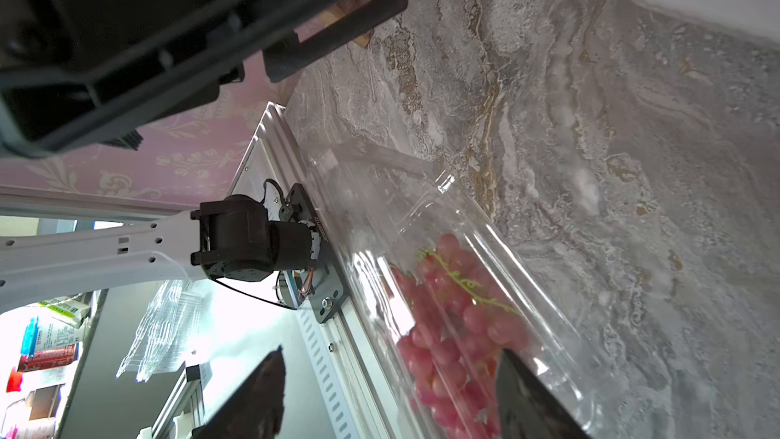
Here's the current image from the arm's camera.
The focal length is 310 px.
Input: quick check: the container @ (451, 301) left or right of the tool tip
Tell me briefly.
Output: Measured against the claw, the container @ (451, 301) lies right.
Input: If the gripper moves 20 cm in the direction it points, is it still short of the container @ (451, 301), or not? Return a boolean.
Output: False
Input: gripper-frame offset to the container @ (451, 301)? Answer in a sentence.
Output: You'd move 5.0 cm to the right, 9.4 cm down and 12.1 cm forward.
